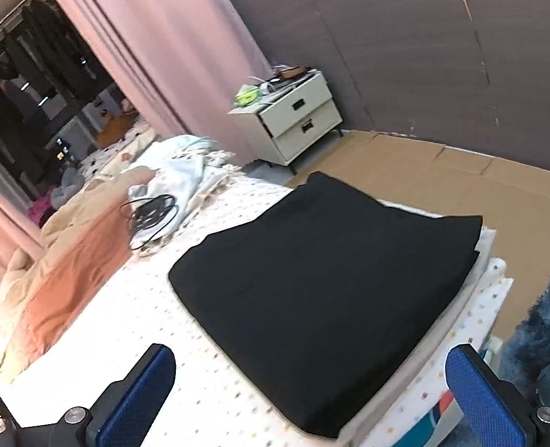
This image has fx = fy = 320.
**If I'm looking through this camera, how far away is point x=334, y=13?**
~1.3 m

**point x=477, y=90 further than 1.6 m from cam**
no

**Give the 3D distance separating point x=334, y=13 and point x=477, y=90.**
~0.8 m

